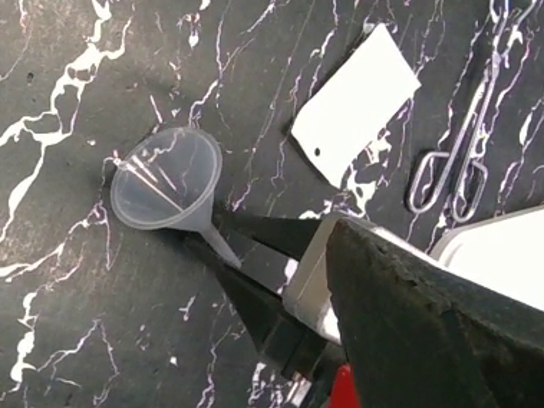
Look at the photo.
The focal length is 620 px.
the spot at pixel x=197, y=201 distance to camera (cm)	35.4
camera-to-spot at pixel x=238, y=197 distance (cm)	39.0
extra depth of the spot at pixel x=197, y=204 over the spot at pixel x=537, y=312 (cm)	25.2
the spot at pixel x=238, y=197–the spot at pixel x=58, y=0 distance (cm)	16.2
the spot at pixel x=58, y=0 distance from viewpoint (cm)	29.3
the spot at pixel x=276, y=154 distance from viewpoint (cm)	39.9
